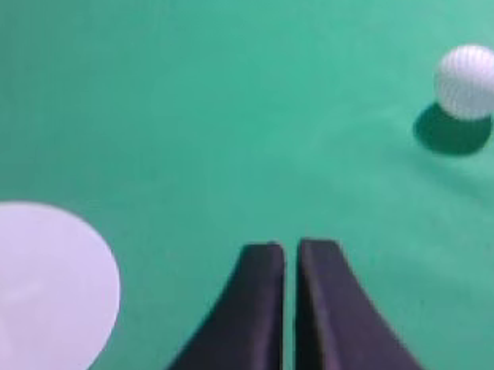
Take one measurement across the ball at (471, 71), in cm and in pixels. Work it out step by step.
Real size ≈ 4.1 cm
Endpoints: (471, 45), (471, 119)
Size in the image = 119 - 45 = 74 px
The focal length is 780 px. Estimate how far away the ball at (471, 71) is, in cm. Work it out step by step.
Depth = focal length × real size / size in the image = 780 × 4.1 / 74 = 43.2 cm
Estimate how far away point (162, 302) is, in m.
0.37
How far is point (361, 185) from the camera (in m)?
0.41
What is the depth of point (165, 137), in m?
0.45
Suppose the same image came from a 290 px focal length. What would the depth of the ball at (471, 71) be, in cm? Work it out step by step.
Depth = focal length × real size / size in the image = 290 × 4.1 / 74 = 16.1 cm
